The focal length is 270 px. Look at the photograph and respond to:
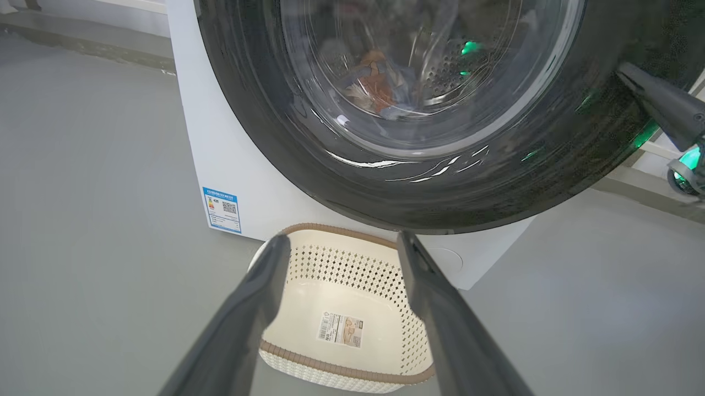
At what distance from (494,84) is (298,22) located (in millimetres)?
260

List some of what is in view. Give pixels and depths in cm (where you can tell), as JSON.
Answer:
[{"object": "door", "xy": [495, 182], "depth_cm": 35.2}, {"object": "steel drum", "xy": [441, 76]}, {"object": "white washer", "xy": [232, 165], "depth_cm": 45.4}]

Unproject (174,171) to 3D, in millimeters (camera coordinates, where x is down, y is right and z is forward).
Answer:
(-54, -458, 688)

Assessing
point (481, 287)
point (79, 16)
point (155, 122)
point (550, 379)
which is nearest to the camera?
point (550, 379)

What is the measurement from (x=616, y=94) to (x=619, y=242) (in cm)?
95.2

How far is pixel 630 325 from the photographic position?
0.619m

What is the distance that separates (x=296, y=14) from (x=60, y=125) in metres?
0.865

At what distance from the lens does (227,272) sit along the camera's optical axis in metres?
0.519

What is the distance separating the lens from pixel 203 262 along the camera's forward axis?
1.722 ft

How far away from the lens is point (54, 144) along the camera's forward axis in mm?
663

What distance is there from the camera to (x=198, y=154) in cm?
45.1

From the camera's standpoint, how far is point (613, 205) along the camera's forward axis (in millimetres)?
1108

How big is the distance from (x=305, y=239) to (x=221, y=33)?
0.332m

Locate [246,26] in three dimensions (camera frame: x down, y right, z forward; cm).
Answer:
(-19.2, -12.0, 30.1)

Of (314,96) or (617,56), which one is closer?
(617,56)

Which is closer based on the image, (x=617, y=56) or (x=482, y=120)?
(x=617, y=56)

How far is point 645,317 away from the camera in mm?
652

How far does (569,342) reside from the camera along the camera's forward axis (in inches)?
21.67
